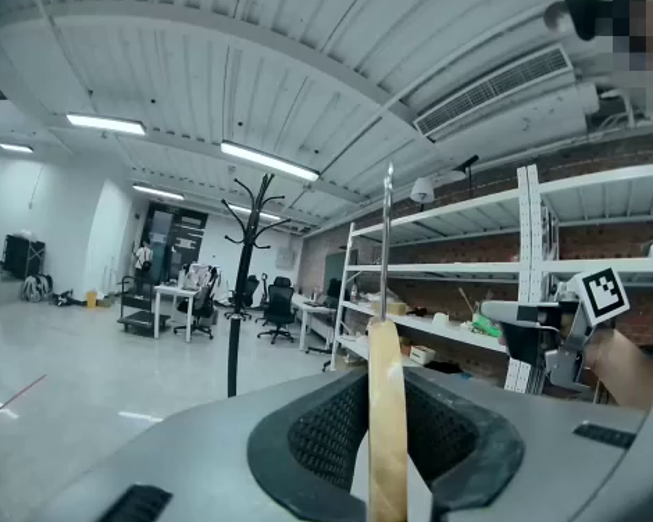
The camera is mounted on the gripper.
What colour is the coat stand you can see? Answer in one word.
Black
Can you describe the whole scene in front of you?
I see a large indoor workspace with a pale, shiny floor and a white ceiling with strip lights. There are desks and office chairs towards the back, where a person is standing, and metal shelving runs along a brick wall on the right. A tool with a metal shaft and a yellowish handle is upright in the foreground.
Estimate the true distance between point x=200, y=171 and the rack @ x=238, y=282. I need it in feet. A rough figure will do.
Approx. 13 ft.
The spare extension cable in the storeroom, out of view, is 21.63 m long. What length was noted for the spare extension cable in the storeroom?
21.63 m
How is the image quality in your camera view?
The room is evenly lit by ceiling lights, but the image is somewhat soft and has wide-angle distortion.
